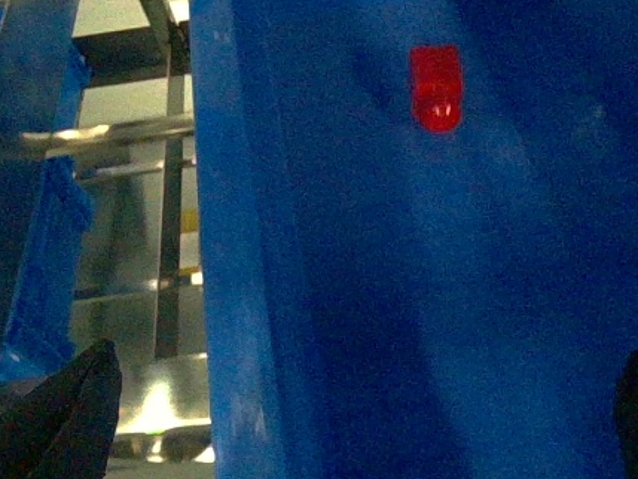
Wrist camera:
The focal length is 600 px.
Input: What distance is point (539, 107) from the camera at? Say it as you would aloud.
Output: sixteen inches
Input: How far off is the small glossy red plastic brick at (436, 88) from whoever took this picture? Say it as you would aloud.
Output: fifteen inches
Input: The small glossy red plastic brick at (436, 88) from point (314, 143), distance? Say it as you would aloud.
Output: four inches
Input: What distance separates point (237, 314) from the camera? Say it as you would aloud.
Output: six inches
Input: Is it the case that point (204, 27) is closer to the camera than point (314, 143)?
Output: yes
